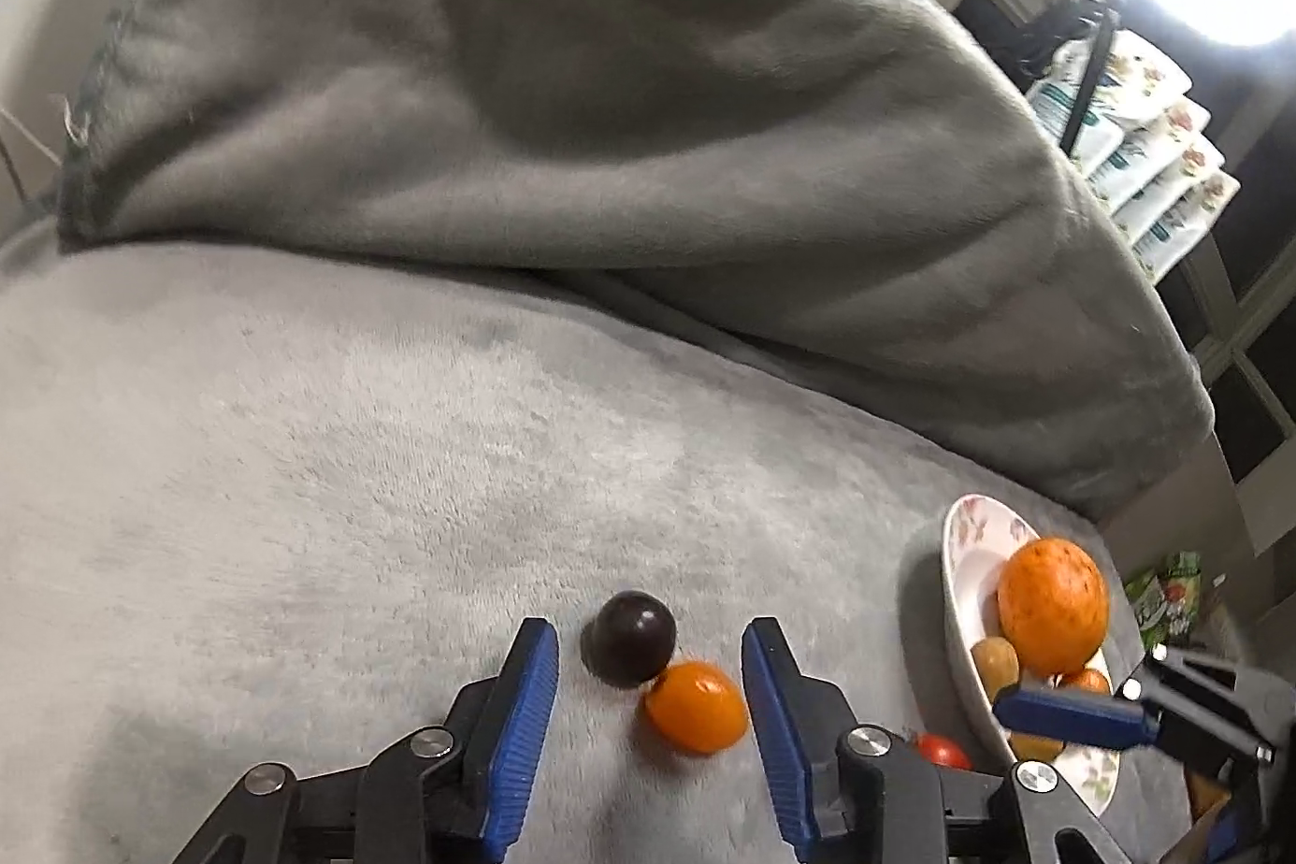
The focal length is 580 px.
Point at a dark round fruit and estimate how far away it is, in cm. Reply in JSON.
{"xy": [632, 651], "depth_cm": 14.2}
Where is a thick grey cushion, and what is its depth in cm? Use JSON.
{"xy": [569, 125], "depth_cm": 18.4}
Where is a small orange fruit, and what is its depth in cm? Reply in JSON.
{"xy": [696, 707], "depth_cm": 13.7}
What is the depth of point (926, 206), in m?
0.21
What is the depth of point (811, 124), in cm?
19.4
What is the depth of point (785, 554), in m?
0.21
